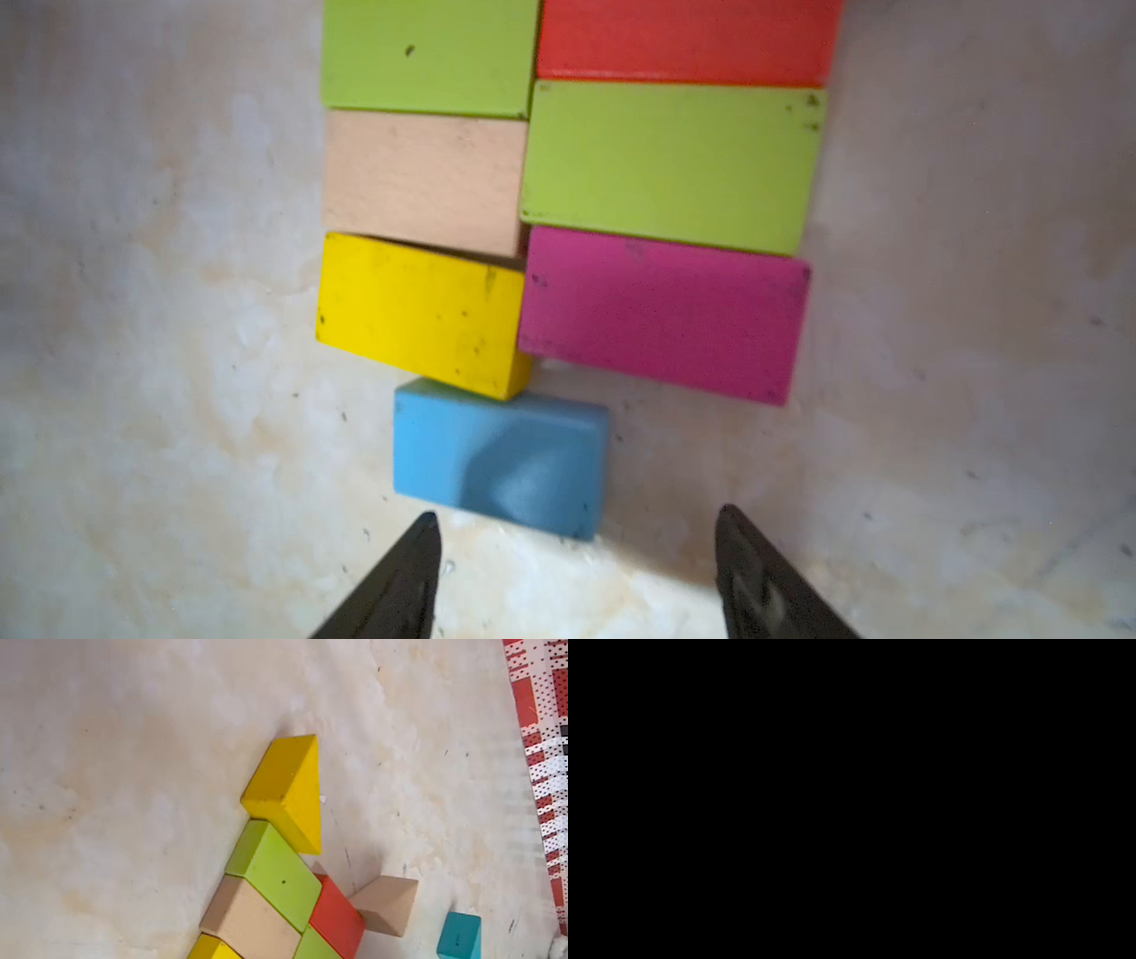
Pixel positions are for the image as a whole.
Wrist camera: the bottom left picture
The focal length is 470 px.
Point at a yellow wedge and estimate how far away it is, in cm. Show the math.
Position in the image: (287, 795)
Edge pixels: (280, 738), (282, 836)
Span in pixels = sqrt((282 - 280)^2 + (836 - 738)^2) = 98 px
Actual span ≈ 4.8 cm
Depth = focal length * actual span / span in pixels = 470 * 4.8 / 98 = 23.0 cm
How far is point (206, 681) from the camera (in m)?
0.218
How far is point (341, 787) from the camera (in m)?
0.304
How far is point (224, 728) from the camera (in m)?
0.229
